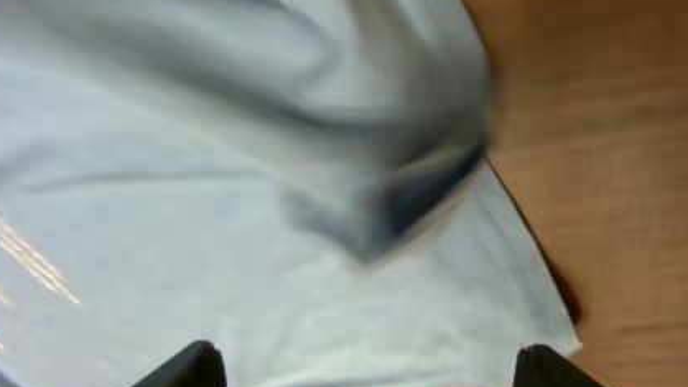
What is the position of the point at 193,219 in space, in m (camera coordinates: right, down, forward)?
(-0.067, 0.012, 0.244)

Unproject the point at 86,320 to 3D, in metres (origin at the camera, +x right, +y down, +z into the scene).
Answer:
(-0.156, 0.077, 0.332)

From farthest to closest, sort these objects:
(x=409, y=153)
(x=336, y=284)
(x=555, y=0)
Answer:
(x=336, y=284), (x=409, y=153), (x=555, y=0)

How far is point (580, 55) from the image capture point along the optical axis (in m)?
0.147

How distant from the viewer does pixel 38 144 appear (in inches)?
9.70

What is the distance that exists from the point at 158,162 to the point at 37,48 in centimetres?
6.3

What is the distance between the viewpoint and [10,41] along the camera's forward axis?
0.703ft

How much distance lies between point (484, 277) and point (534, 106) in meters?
0.075

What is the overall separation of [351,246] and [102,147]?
4.55 inches

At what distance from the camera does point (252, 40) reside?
7.02 inches

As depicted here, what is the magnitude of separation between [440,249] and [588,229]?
0.054m

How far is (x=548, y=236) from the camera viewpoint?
188 mm

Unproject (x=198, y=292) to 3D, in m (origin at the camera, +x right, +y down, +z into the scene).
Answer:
(-0.074, 0.050, 0.277)

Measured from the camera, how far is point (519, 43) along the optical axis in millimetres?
151

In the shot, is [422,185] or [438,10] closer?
[438,10]

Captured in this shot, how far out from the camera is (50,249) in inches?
11.64

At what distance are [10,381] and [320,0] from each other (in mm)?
414

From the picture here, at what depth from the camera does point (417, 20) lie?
15.6cm

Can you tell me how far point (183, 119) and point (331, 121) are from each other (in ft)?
0.204

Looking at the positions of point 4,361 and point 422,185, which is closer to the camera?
point 422,185

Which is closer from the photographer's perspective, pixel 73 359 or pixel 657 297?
pixel 657 297

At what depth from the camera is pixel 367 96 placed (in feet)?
0.580

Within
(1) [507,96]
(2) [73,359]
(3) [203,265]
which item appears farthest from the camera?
(2) [73,359]
